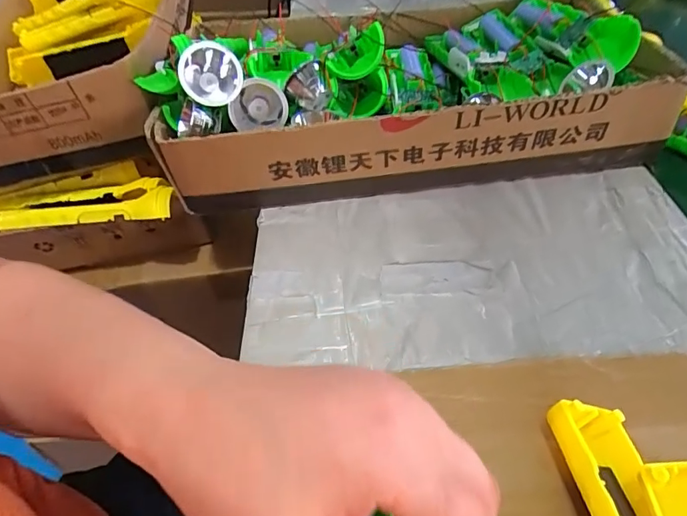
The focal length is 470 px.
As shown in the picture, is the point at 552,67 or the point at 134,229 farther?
the point at 134,229

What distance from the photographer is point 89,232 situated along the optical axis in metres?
0.45

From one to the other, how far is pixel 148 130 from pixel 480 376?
29.0 cm

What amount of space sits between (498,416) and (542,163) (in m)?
0.23

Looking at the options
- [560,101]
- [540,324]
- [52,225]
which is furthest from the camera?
[52,225]

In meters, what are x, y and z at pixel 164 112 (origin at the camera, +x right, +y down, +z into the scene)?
(-0.144, -0.117, 0.380)

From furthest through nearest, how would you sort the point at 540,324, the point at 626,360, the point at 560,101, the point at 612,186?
the point at 612,186 → the point at 560,101 → the point at 540,324 → the point at 626,360

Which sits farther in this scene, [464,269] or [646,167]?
[646,167]

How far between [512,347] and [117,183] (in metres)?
0.39

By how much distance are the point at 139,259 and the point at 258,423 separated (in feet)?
1.31

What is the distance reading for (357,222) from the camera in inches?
14.88

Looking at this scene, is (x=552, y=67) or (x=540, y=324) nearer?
(x=540, y=324)

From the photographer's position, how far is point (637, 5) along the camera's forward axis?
0.73 meters

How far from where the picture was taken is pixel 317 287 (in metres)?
0.34

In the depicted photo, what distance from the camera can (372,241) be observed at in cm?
36.3

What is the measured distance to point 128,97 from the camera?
14.84 inches

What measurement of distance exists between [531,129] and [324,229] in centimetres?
17.9

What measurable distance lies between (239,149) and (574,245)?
26.2cm

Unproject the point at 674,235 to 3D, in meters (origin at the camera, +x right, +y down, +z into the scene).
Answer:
(0.246, -0.017, 0.344)

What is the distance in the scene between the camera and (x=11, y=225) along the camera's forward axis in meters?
0.44

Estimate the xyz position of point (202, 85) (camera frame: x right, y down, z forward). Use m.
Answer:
(-0.110, -0.135, 0.367)

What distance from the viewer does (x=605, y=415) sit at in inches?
9.46

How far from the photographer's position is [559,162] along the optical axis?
15.49 inches
